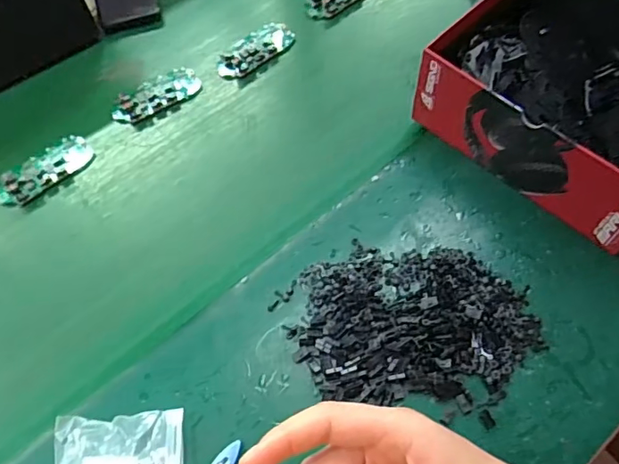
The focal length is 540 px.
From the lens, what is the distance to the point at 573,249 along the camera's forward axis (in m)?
0.474

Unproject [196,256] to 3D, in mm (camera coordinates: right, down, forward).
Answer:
(-104, 24, 498)

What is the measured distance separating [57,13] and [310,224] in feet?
1.216

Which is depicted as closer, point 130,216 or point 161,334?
point 161,334

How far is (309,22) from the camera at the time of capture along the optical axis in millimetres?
672

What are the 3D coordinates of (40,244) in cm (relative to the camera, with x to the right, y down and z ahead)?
(-25.2, 1.3, 51.4)

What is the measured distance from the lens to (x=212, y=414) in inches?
16.60

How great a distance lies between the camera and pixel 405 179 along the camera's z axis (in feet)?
1.713

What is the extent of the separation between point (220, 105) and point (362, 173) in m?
0.185

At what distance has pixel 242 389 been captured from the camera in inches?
16.98

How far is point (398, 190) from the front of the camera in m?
0.519

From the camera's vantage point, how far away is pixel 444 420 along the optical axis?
406 mm

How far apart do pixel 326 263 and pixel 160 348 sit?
161 mm

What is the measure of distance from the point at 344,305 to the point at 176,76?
1.121ft

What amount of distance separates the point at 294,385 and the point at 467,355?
0.143m

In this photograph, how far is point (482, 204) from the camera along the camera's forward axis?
0.507 m

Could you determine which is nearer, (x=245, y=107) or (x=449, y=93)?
(x=449, y=93)

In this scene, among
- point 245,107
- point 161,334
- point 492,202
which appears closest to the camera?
point 161,334

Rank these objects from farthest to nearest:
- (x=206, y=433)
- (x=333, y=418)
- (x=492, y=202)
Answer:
1. (x=492, y=202)
2. (x=206, y=433)
3. (x=333, y=418)

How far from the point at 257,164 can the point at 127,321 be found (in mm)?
203

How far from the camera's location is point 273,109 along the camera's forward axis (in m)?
0.606

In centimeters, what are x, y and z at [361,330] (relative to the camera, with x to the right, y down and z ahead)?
(4.3, 8.3, 43.9)

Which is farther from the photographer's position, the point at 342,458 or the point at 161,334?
the point at 161,334
